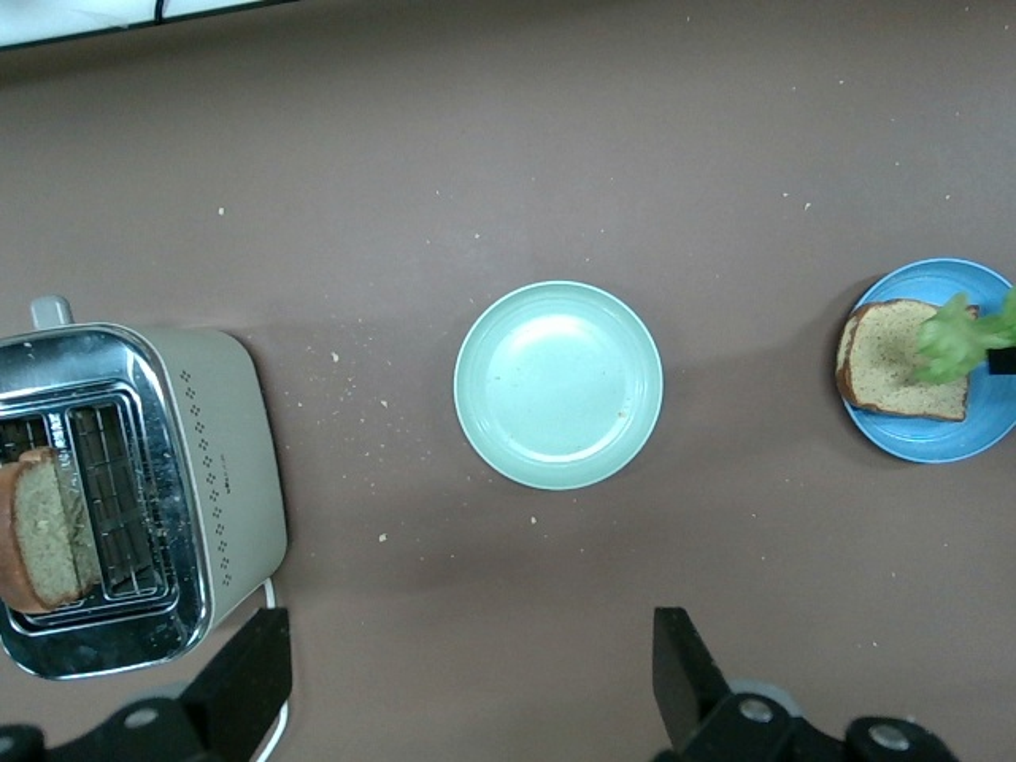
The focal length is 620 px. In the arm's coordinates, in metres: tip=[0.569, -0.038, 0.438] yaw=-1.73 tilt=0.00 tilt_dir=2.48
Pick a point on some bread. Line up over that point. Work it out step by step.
Bread: pixel (48, 546)
Spot straight below the gripper: (504, 410)
Error right in the image ~ -0.296 m
Error up in the image ~ -0.056 m
Image right, in the arm's axes = (cos(yaw), sin(yaw)) = (cos(-1.73), sin(-1.73)) = (-0.159, -0.987)
Image up, in the arm's axes = (-sin(yaw), cos(yaw)) = (0.987, -0.159)
Move = error right * image right + error up * image up = -0.296 * (-0.159, -0.987) + (-0.056) * (0.987, -0.159) = (-0.008, 0.301) m
Goal = tip + move = (0.569, -0.038) + (-0.008, 0.301) = (0.561, 0.263) m
Distance to move = sqrt((-0.008)**2 + 0.301**2) = 0.301 m
Lined up before moving (within 0.02 m)? 0.301 >= 0.02, so no
